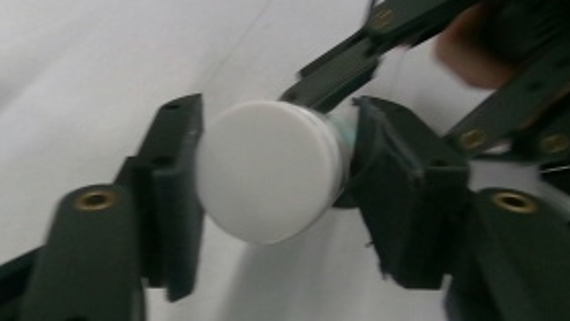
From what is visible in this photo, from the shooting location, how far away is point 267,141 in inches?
3.71

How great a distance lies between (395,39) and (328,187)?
0.073m

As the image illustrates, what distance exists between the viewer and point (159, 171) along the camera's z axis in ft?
0.261

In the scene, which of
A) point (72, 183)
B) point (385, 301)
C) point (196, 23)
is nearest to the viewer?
point (72, 183)

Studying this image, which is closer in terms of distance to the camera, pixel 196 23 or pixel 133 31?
pixel 133 31

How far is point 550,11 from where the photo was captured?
0.146 meters

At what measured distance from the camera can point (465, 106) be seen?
0.299 metres

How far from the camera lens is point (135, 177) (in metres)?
0.080

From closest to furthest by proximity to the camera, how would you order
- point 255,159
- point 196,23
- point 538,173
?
point 255,159, point 196,23, point 538,173

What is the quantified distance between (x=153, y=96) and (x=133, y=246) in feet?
0.482

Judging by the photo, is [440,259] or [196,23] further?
[196,23]

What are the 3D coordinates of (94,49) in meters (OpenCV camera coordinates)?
(-0.090, -0.053, 0.204)

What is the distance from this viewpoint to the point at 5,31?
18.9cm

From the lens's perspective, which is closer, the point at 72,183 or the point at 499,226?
the point at 499,226

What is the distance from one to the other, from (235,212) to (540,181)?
24.9 centimetres

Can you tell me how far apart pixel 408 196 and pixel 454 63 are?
0.128m

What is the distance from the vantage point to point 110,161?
17.4 centimetres

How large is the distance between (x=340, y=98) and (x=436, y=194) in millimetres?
68

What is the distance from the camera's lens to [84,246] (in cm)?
6.5

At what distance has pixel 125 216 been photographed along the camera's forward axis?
72 mm

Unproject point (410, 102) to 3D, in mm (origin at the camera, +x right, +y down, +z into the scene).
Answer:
(76, -35, 278)

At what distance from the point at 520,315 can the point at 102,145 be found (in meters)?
0.160

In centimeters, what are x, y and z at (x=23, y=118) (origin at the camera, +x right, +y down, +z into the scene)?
(-10.5, -1.7, 17.0)
